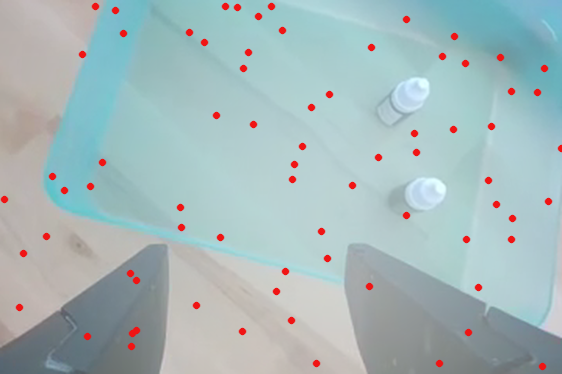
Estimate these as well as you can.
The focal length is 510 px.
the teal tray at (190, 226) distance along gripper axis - 18.4 centimetres.
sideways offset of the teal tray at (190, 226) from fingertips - Left: 2.9 centimetres.
